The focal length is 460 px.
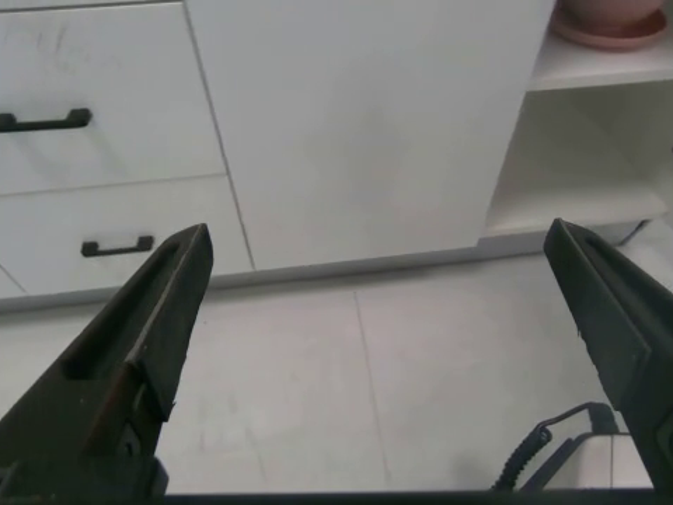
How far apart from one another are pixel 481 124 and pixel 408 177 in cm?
12.0

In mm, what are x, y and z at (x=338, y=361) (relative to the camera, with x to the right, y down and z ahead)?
(3, 186, 789)

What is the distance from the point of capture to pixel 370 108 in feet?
1.858

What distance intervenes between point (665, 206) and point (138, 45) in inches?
34.91

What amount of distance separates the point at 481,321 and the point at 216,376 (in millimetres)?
474

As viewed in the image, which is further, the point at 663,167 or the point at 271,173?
the point at 663,167

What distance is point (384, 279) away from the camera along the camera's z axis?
89.4cm

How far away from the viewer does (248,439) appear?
0.710 m

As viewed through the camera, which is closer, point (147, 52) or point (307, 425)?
point (147, 52)

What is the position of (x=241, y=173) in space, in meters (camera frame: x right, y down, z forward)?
(-0.126, -0.105, 0.619)

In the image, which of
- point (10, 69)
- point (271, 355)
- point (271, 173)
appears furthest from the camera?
point (271, 355)

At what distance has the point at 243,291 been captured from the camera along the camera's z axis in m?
0.887

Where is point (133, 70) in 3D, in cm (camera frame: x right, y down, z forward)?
(-21.5, -19.3, 49.7)

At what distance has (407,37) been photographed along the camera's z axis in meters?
0.504

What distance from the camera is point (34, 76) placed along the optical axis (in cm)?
49.2

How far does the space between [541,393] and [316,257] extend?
1.420 feet

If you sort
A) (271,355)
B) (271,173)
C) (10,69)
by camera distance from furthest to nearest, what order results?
(271,355) → (271,173) → (10,69)

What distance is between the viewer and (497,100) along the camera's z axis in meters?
0.581

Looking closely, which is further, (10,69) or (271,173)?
(271,173)

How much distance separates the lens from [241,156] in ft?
1.958

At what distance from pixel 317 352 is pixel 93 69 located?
0.527m

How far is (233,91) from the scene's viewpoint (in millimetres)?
529

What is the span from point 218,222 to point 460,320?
0.458m
